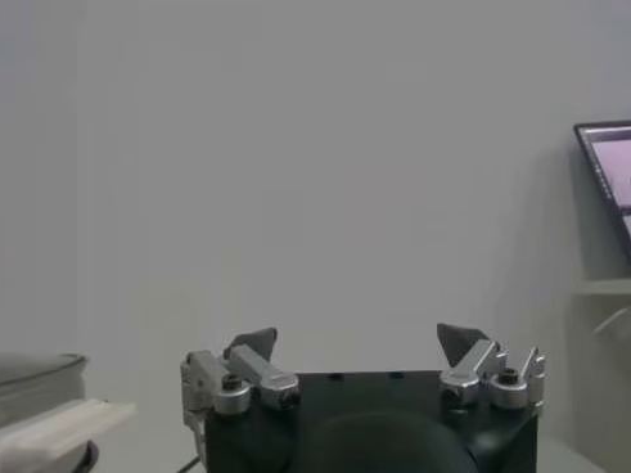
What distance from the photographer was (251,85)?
0.658 metres

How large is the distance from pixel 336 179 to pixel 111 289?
14.31 inches

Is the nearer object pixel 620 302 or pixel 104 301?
pixel 620 302

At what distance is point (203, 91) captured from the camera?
65.8 centimetres

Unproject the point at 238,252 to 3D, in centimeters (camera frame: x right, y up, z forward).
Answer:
(-11.2, -2.4, 63.2)

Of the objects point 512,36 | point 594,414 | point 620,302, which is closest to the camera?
point 620,302

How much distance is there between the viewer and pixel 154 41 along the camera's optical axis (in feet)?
2.191

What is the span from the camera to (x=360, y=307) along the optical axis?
0.620m

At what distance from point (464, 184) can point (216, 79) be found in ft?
1.351

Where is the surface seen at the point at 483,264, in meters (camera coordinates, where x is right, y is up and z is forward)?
(0.256, -0.042, 0.623)

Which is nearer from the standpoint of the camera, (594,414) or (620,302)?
(620,302)

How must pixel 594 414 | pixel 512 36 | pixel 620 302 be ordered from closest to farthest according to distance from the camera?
pixel 620 302
pixel 594 414
pixel 512 36

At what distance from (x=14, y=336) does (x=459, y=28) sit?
80.9cm

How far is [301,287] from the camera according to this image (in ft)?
2.050

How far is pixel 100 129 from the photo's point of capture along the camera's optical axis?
2.145ft

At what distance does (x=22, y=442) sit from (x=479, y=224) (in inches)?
22.95

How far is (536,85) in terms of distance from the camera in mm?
652

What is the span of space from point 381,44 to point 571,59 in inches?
12.25

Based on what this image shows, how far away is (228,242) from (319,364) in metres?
0.222

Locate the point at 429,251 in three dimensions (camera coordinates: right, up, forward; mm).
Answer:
(173, -22, 626)

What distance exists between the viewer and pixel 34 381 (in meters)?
0.266

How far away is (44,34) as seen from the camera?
0.671 m
